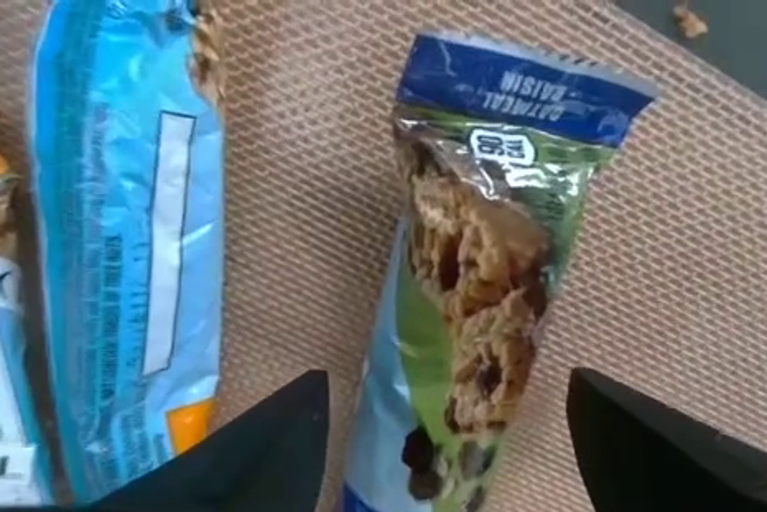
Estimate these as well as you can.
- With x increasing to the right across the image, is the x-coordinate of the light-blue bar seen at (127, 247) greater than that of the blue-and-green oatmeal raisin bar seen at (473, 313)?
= no
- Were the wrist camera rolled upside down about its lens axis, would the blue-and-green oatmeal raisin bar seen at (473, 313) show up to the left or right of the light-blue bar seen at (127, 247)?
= left
